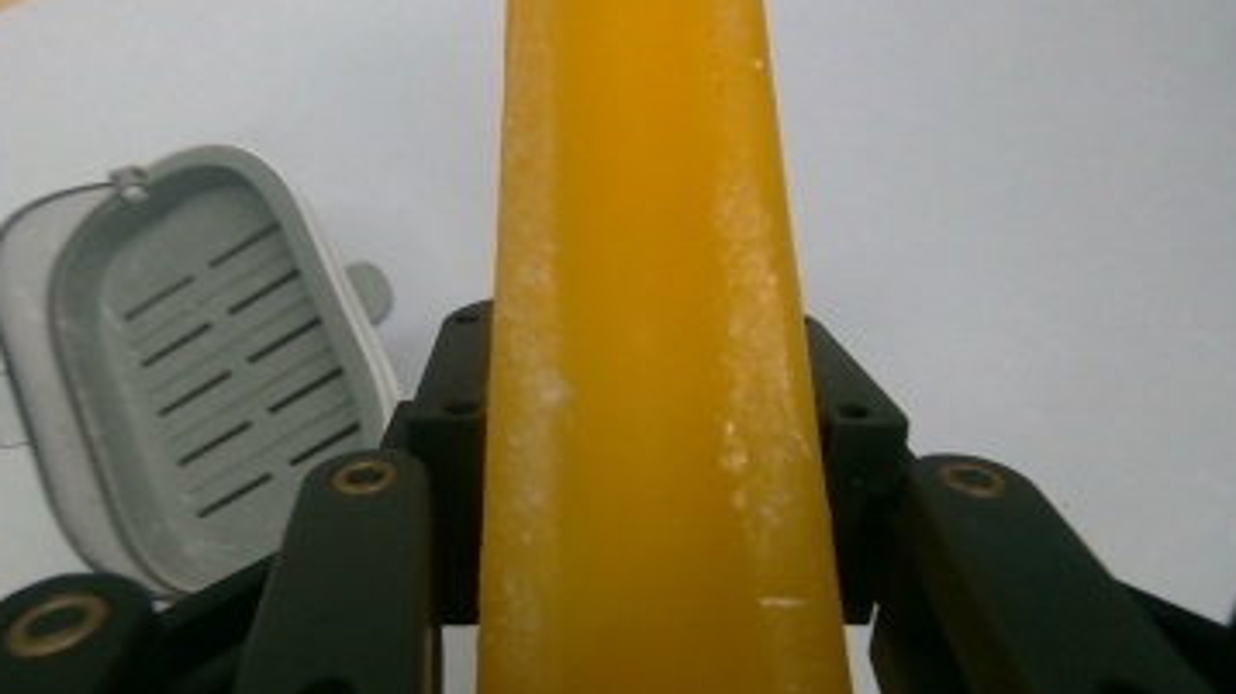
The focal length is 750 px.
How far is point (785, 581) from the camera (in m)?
0.069
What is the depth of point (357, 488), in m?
0.076
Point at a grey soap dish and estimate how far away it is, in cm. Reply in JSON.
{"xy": [198, 378], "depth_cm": 21.5}
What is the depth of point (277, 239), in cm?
21.6
